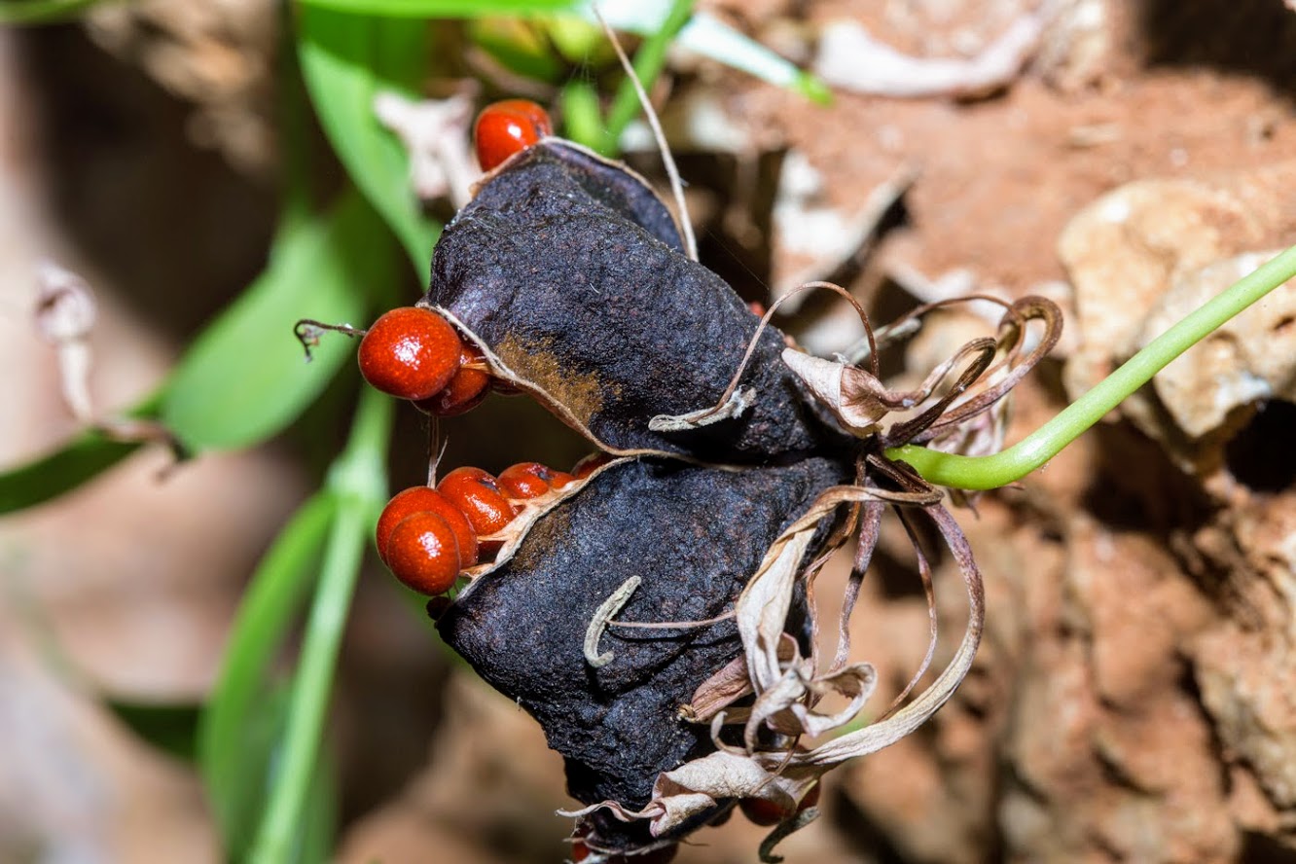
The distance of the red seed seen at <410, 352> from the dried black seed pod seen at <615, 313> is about 14 mm.
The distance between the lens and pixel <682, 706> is 108 mm.
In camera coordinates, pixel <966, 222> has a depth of 153 mm.
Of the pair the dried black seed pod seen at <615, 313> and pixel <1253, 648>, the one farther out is pixel <1253, 648>.
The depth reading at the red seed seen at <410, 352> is 97 mm.
